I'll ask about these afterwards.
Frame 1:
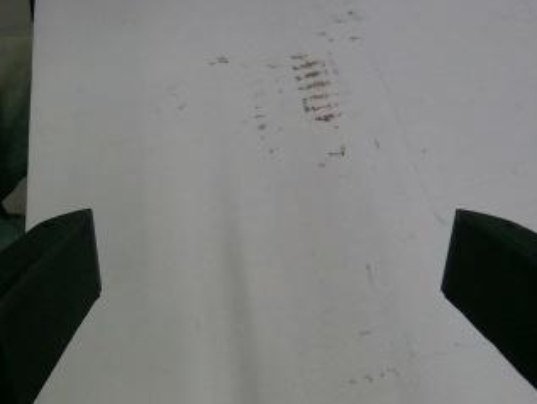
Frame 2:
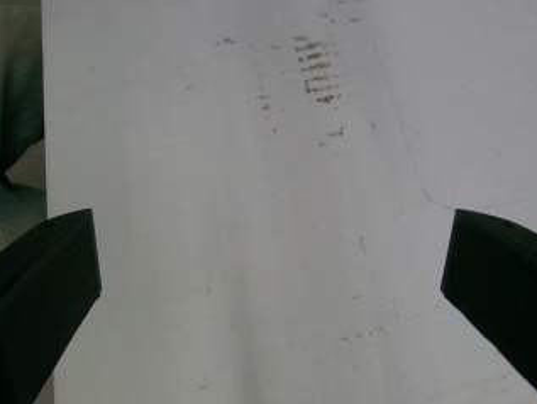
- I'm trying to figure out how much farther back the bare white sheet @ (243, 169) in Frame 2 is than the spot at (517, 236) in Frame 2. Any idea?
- roughly 0.217 metres
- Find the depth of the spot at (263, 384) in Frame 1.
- roughly 0.232 metres
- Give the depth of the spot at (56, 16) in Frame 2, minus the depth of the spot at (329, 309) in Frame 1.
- 0.059 metres
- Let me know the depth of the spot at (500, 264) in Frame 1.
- roughly 0.083 metres
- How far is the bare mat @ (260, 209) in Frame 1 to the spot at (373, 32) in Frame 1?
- roughly 0.209 metres
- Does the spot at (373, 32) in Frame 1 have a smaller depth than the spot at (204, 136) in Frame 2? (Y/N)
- N
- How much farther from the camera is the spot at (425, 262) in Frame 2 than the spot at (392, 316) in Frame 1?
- 0.043 metres
